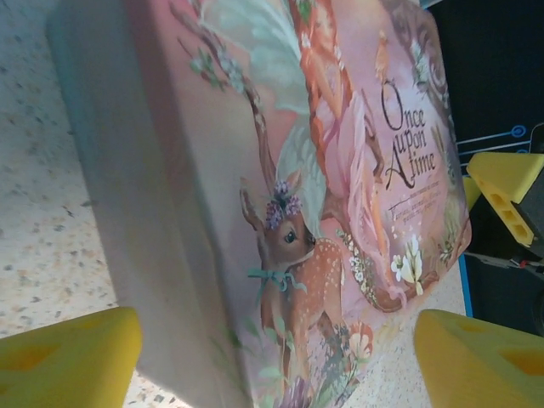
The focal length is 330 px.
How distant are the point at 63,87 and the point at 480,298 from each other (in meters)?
0.65

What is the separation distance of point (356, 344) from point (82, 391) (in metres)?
0.10

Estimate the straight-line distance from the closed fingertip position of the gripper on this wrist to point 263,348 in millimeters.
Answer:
8

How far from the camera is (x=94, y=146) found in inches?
4.92

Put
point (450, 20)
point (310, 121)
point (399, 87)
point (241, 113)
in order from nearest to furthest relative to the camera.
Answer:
1. point (241, 113)
2. point (310, 121)
3. point (399, 87)
4. point (450, 20)

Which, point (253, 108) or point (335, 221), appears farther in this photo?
point (335, 221)

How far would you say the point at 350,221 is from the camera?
134mm

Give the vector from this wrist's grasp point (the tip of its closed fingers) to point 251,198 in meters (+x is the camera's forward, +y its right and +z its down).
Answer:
(0.003, -0.007, -0.036)

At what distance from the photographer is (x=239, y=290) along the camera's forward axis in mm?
90

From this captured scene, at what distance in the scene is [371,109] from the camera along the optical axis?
0.513ft

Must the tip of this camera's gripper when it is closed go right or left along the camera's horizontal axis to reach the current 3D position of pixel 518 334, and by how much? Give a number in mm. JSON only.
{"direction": "right", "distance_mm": 54}

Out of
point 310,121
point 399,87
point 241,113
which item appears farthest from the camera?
point 399,87

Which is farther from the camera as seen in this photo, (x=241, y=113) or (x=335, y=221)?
(x=335, y=221)

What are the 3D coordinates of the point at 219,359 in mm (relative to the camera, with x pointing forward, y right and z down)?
(91, -14, 43)

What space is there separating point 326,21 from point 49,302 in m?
0.16

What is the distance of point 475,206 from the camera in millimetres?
300

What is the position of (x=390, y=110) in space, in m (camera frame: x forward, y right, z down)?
(0.172, 0.062, -0.049)

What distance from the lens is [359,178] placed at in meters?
0.14

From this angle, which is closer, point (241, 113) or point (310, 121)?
point (241, 113)

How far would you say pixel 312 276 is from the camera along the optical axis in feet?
0.37

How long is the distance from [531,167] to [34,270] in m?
0.26

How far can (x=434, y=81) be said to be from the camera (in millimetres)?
228

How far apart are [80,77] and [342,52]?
0.345ft

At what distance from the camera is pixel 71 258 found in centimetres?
13.7

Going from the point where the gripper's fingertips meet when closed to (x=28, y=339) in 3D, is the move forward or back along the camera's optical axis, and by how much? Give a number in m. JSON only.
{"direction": "back", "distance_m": 0.023}

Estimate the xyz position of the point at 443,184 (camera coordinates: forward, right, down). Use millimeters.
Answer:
(220, 115, -12)
